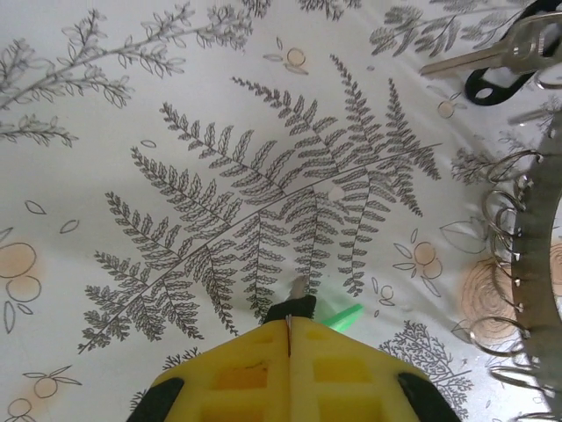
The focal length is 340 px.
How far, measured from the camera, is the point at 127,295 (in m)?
0.120

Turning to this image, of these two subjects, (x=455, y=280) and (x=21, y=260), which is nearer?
(x=21, y=260)

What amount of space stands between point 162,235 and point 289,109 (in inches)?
2.73

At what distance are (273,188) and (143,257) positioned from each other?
54mm

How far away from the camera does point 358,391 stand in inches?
2.34

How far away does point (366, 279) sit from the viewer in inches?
5.61

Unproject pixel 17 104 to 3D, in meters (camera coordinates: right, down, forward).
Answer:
(-0.090, -0.036, 0.114)

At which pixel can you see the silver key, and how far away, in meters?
(479, 59), 0.161 meters

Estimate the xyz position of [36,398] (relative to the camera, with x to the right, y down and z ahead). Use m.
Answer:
(-0.081, 0.061, 0.112)

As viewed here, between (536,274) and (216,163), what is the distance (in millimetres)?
149

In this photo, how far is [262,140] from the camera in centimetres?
13.4

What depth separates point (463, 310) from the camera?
0.154 metres

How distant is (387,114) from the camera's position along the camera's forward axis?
0.149 meters

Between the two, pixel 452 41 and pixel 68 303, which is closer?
pixel 68 303

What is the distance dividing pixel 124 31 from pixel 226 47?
0.037 metres

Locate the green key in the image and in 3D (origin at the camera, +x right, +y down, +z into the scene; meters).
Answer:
[341, 317], at (0.023, 0.043, 0.137)

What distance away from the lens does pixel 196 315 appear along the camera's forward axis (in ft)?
0.411

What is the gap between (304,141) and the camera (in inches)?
5.45

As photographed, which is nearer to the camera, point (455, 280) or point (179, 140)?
point (179, 140)
